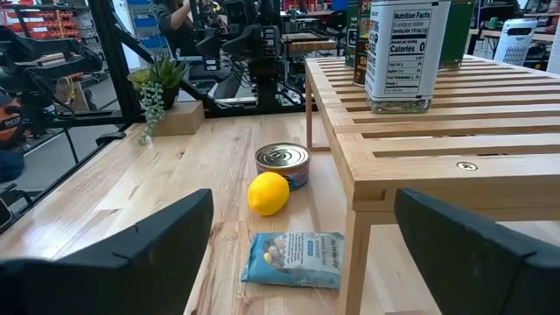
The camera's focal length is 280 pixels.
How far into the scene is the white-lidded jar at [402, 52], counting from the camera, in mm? 191 millimetres
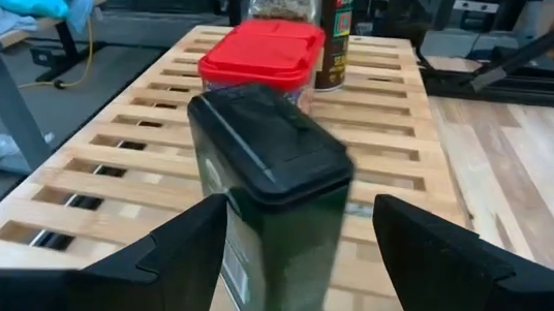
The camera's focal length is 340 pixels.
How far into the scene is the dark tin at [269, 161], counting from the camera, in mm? 100 millimetres
